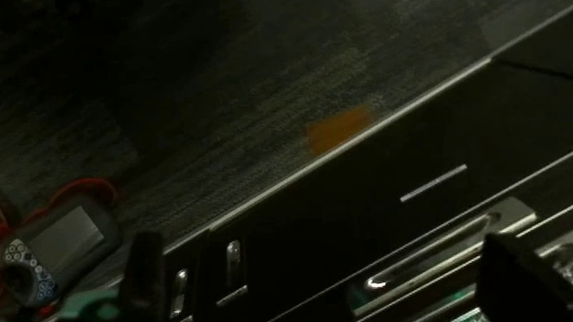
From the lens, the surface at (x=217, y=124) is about 1.28 meters away.
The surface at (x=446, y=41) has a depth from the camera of 1.27 meters.
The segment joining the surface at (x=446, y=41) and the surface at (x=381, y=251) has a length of 0.68 meters.
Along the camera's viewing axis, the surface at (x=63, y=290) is 1.30 meters out.
